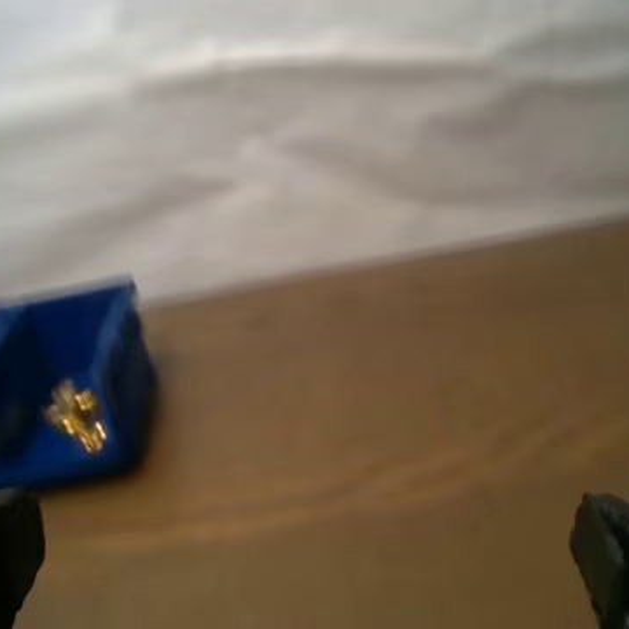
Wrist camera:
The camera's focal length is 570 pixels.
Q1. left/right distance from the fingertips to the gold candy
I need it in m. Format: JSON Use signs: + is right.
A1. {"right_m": -0.184}

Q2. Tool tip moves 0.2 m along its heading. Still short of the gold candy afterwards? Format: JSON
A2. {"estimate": true}

